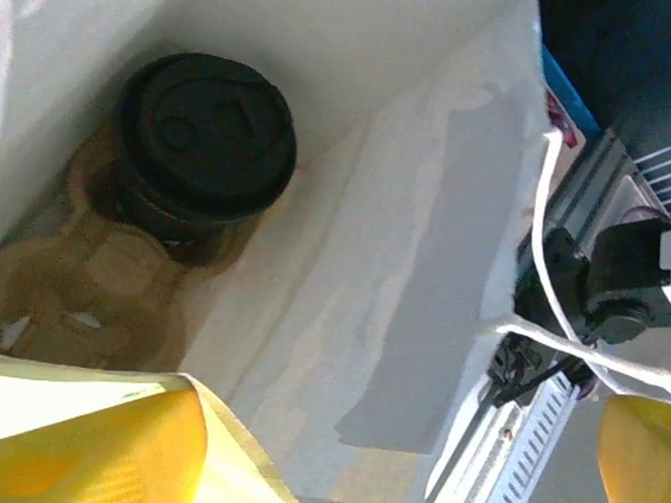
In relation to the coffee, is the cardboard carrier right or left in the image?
Left
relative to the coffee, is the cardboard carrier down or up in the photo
Down
